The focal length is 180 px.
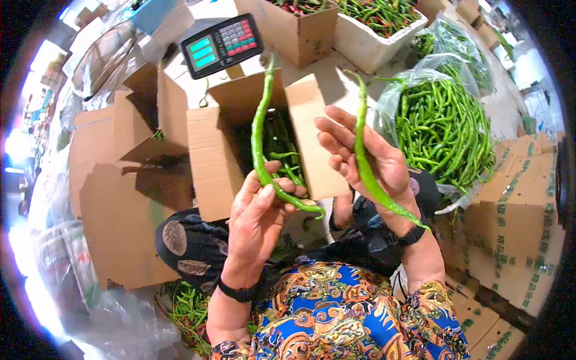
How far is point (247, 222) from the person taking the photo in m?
0.218

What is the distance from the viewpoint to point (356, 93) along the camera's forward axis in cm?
70.3

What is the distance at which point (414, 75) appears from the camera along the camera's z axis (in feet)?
1.356

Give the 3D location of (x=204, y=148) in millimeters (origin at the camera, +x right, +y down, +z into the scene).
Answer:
(-199, -82, 399)

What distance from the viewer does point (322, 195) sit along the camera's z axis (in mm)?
421

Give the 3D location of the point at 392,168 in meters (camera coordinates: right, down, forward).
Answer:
(0.128, -0.018, 0.202)

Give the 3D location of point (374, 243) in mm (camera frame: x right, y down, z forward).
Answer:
(203, 142, 385)

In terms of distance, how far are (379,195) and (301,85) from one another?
317 millimetres

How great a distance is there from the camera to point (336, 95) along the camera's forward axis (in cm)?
70.6

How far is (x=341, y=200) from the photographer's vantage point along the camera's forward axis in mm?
615

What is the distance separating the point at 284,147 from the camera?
557 millimetres

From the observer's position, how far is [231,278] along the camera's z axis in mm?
230

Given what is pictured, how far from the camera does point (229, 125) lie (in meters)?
0.432
